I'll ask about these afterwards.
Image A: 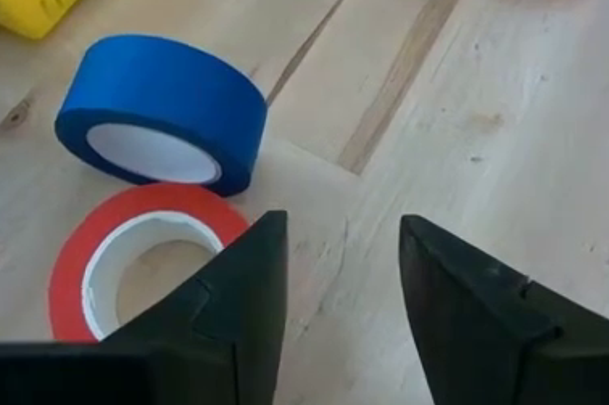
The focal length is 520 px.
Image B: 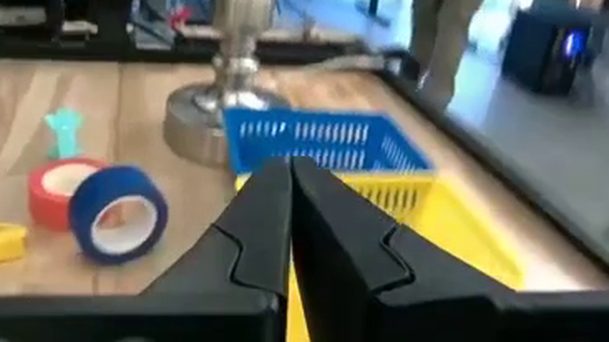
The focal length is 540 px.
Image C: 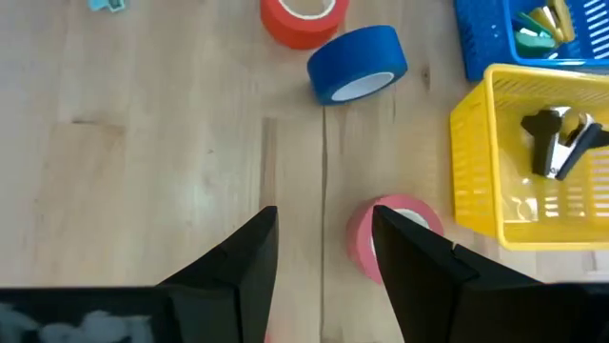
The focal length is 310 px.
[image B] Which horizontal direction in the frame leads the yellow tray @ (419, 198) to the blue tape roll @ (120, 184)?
left
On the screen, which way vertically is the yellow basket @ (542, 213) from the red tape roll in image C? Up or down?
down
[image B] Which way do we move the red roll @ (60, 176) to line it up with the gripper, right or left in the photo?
right
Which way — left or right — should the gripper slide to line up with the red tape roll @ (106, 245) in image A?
left
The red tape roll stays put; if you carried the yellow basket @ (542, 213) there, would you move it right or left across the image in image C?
left
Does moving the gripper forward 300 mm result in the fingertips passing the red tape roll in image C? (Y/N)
Y
